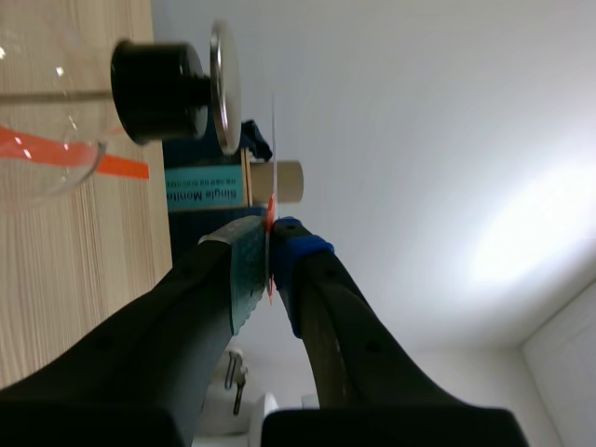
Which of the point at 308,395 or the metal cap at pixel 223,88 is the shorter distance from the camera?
The metal cap at pixel 223,88 sits closer.
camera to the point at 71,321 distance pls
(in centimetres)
Roughly 28.0 centimetres.
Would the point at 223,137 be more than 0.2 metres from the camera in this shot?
no
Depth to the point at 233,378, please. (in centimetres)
Looks like 215.6 centimetres.
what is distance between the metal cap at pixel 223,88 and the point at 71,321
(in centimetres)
My estimate is 25.2 centimetres.
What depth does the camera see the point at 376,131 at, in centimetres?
107.1 centimetres, roughly.
